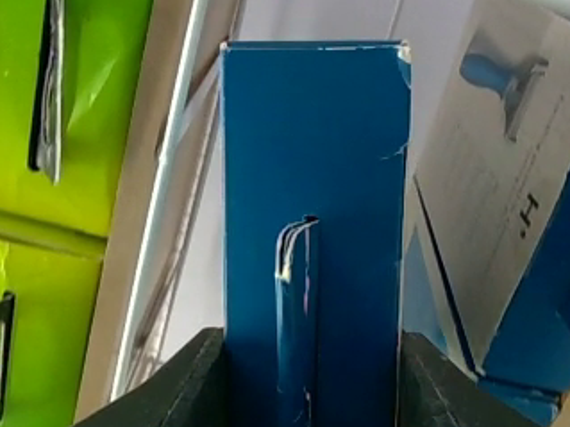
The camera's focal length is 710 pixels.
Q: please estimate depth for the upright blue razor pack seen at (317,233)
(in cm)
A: 12
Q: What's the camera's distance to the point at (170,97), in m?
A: 0.20
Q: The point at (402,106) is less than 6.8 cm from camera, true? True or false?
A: false
